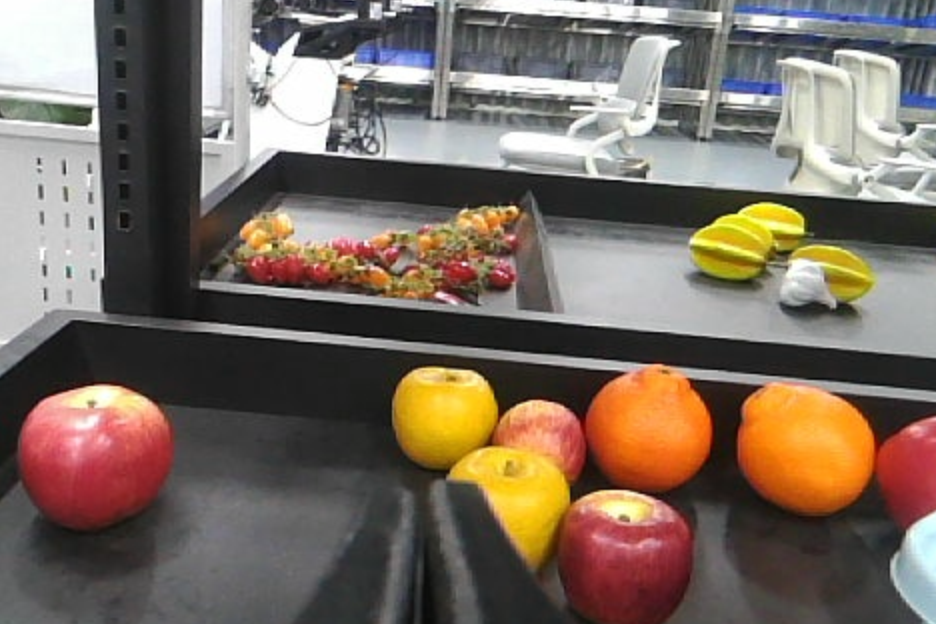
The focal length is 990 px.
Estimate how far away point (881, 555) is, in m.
0.696
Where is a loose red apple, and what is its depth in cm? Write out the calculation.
Position in the image: (625, 559)
Opposite edges: (559, 561), (693, 561)
Size in pixels = 693 - 559 = 134 px
Physical size: about 7.8 cm
Distance from the camera = focal length * physical size / size in pixels = 990 * 7.8 / 134 = 57.6 cm
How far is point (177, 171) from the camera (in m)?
0.840
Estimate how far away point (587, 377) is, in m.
0.801
